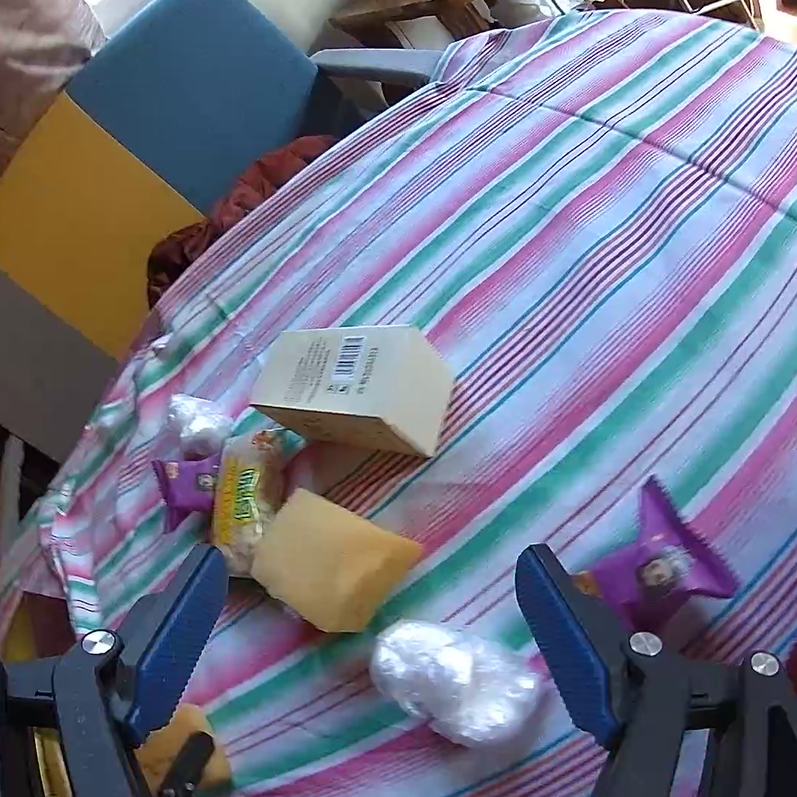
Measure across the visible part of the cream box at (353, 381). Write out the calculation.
Physical size ≈ 11.2 cm
Opposite edges: (261, 365), (450, 398)
Size in the image = √((450 − 261)² + (398 − 365)²) = 192 px
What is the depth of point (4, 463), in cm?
90.3
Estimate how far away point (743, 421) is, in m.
0.152
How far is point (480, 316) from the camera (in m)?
0.260
